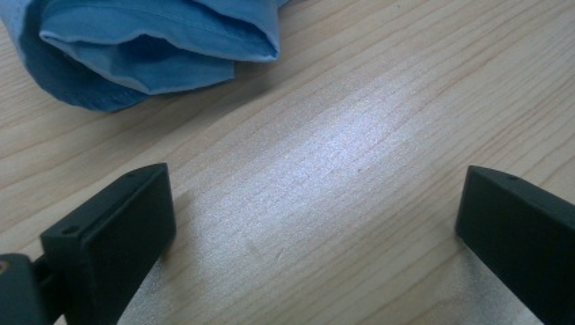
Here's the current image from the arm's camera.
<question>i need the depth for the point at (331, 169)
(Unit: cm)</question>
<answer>10.8 centimeters</answer>
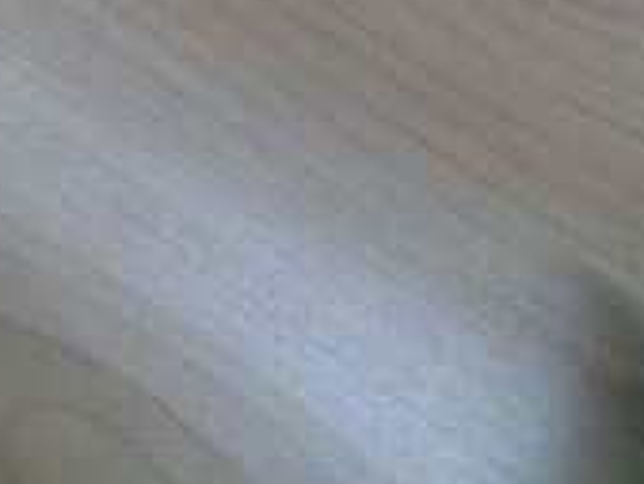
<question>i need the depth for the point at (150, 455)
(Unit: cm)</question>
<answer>9.5 centimeters</answer>
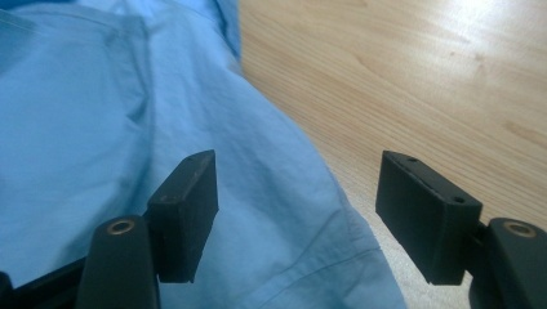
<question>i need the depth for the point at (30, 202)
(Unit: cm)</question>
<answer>12.6 centimeters</answer>
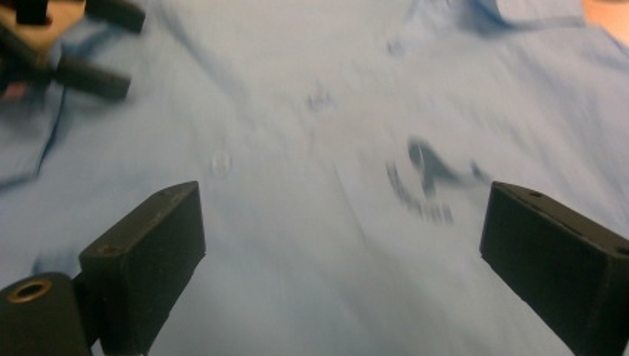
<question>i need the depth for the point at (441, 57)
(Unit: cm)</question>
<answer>23.1 centimeters</answer>
